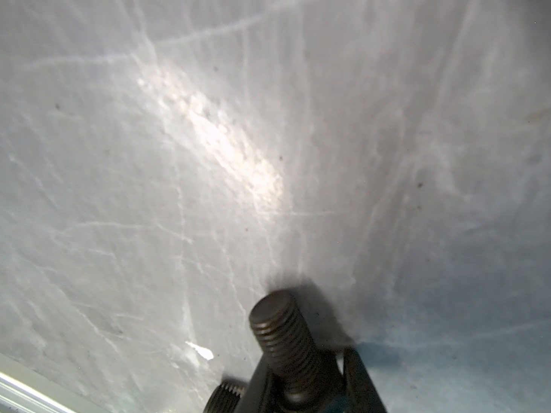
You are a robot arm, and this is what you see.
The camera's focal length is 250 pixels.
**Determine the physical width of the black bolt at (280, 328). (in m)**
About 0.015 m.

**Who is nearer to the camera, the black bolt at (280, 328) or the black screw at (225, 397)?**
The black bolt.

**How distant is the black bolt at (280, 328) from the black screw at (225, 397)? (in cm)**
About 7.0 cm.

